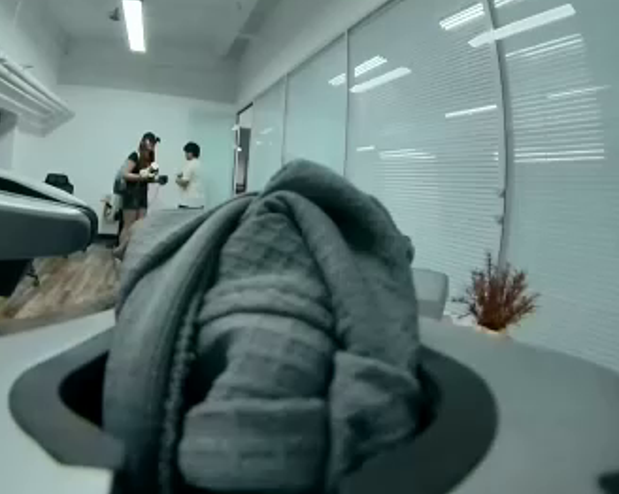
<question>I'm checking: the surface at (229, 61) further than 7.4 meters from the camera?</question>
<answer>No.</answer>
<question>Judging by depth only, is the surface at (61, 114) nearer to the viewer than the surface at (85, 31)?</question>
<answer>No.</answer>
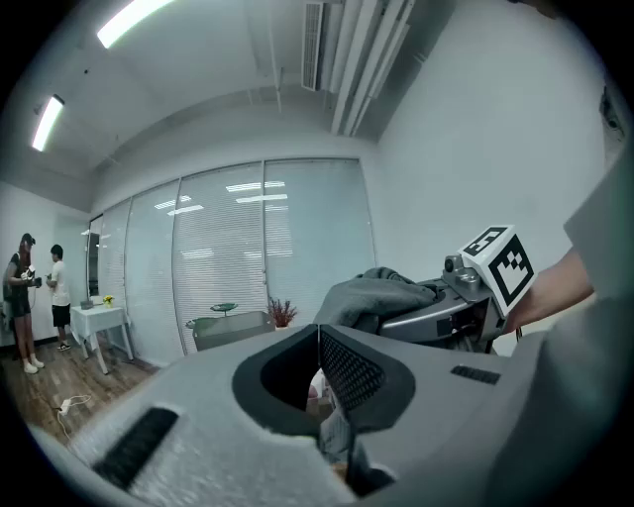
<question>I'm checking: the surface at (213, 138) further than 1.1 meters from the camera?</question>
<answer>Yes.</answer>
